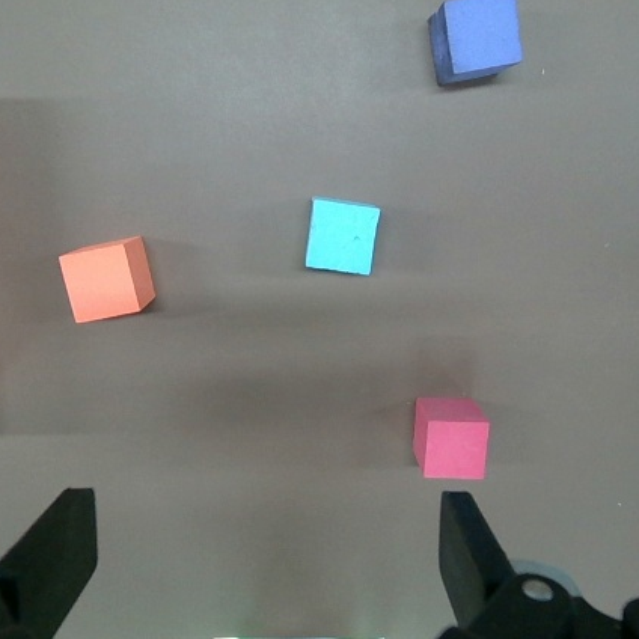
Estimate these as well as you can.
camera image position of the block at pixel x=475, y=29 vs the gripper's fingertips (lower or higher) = Higher.
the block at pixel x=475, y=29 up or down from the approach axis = Up.
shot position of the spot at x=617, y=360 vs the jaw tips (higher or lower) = Higher.
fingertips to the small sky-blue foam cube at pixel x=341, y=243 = 36 centimeters.
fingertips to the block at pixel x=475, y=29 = 44 centimeters.
